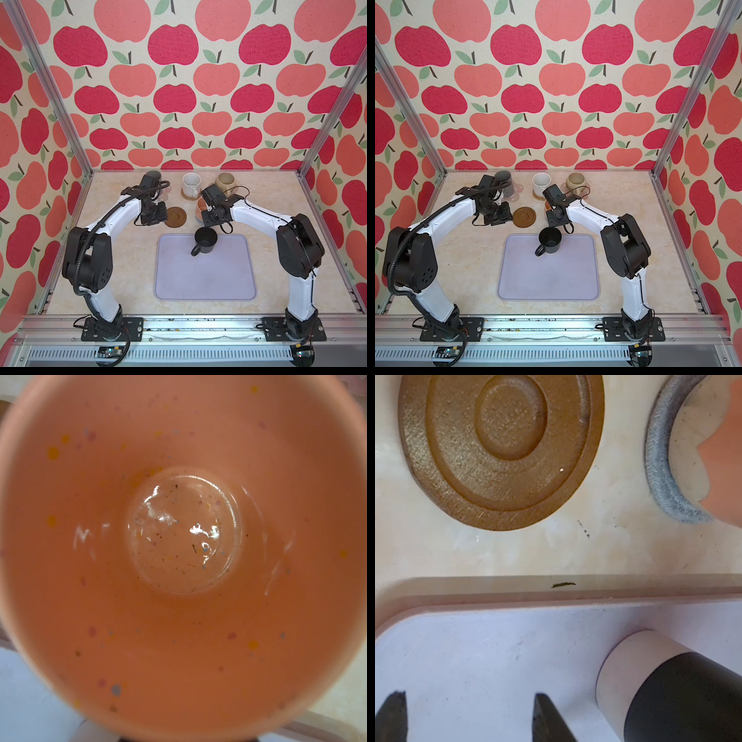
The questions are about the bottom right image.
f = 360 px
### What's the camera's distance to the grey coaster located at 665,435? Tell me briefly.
Roughly 0.233 metres from the viewpoint.

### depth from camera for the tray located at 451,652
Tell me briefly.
About 0.202 metres.

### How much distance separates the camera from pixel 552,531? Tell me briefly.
It's roughly 0.217 metres from the lens.

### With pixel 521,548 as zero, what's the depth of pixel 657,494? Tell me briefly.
0.035 metres farther.

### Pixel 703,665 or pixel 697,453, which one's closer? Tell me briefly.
It's pixel 697,453.

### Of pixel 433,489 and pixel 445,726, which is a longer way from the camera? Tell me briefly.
Pixel 445,726 is deeper.

